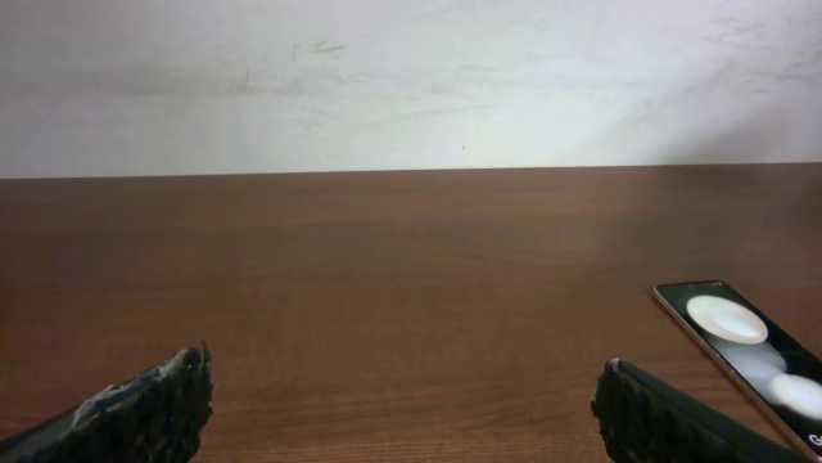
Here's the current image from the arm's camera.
1. From the jaws, how far left or right is the phone near [772, 367], in cm?
Right by 26.5 cm.
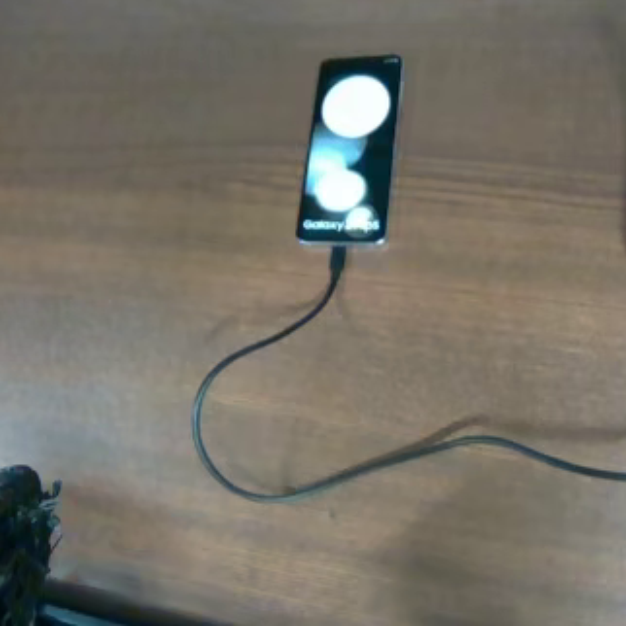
2. From the jaws, how far left or right is the phone near [347, 177], in cm?
Left by 0.7 cm.
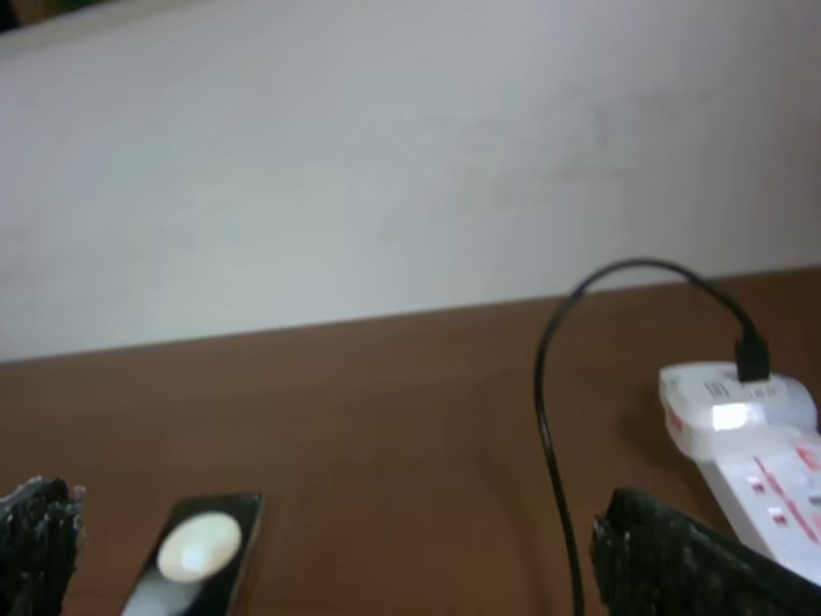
3. From the jaws, how far left or right is the phone near [166, 591], in cm?
Left by 10.9 cm.
